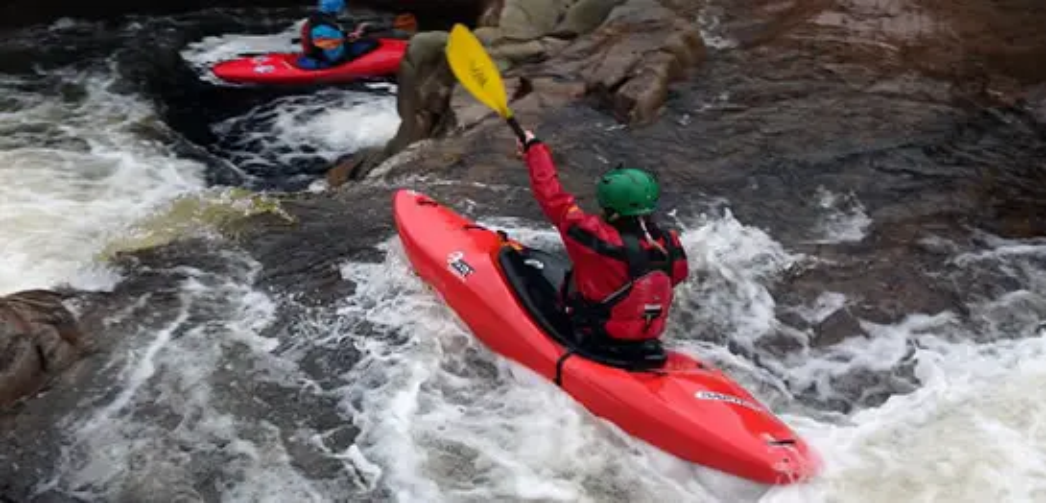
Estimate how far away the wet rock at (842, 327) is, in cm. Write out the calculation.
Edges: (811, 342), (862, 327)
Real span ≈ 28.0 cm
Span in pixels = √((862 − 811)² + (342 − 327)²) = 53 px
Focal length ≈ 990 px
Distance from the camera = focal length × real span ÷ span in pixels = 990 × 28.0 ÷ 53 = 523.0 cm
